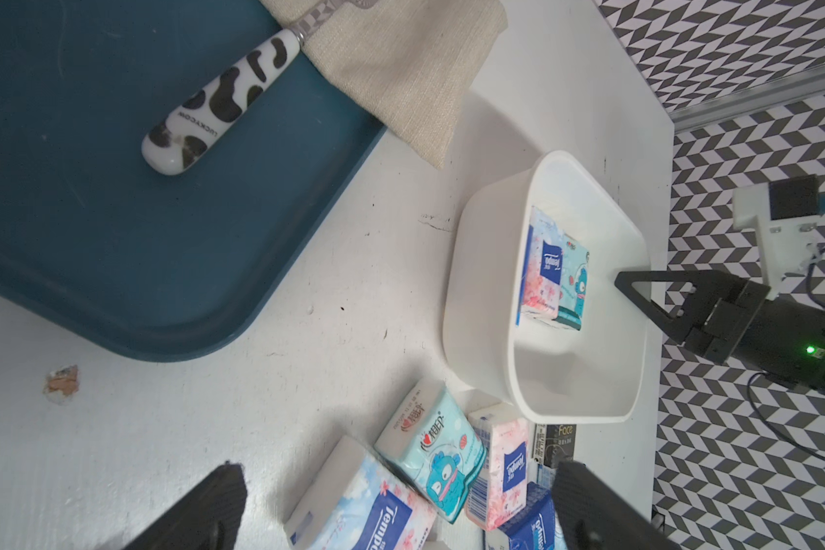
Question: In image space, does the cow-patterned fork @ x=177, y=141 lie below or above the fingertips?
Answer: In the picture, the cow-patterned fork @ x=177, y=141 is above the fingertips.

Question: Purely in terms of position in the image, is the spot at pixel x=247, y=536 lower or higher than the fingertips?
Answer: In the image, the spot at pixel x=247, y=536 appears lower than the fingertips.

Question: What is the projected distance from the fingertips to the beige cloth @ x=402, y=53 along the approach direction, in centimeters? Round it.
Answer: I'd say 16 centimeters.

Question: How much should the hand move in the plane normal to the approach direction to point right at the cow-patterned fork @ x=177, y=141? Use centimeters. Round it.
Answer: It's 8 centimeters left and 8 centimeters up.

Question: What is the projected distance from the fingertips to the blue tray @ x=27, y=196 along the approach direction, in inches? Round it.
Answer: Something like 2 inches.

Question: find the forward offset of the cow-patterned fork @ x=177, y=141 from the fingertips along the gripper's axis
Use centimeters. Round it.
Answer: Something like 7 centimeters.

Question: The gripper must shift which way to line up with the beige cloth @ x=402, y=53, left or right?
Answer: Right, that's it.

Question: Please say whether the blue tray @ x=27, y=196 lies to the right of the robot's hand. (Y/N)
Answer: N

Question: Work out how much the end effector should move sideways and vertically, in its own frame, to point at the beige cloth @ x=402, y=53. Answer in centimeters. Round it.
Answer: Move the gripper 1 centimeter right and 11 centimeters up.

